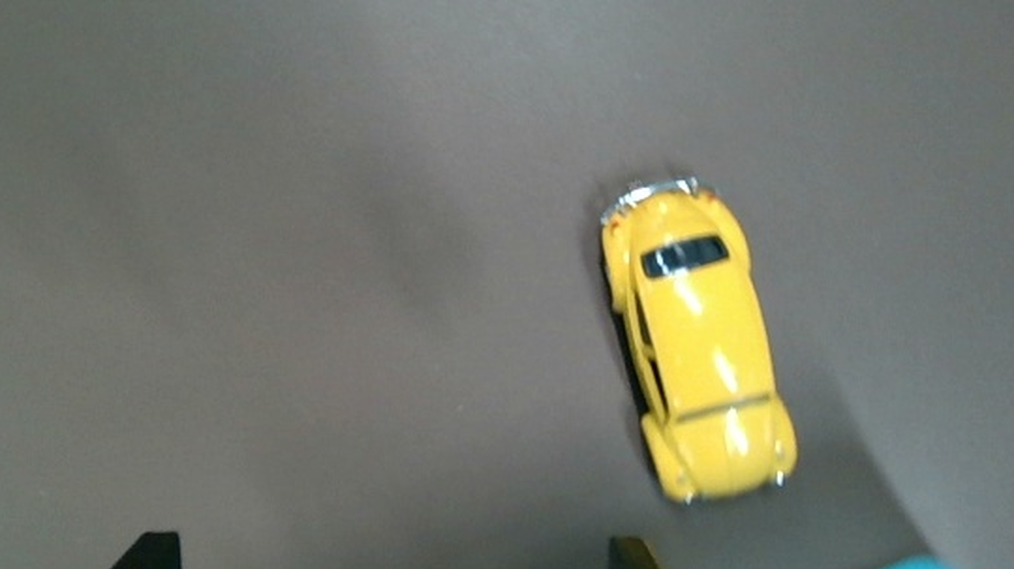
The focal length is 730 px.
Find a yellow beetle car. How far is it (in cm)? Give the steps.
Position in the image: (718, 430)
Edge pixels: (656, 183), (733, 493)
Span in the image = √((733 − 656)² + (493 − 183)²) = 319 px
Actual span ≈ 10.8 cm
Depth = focal length × actual span ÷ span in the image = 730 × 10.8 ÷ 319 = 24.7 cm
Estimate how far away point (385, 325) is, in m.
0.268
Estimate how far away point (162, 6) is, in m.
0.263
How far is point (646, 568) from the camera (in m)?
0.131
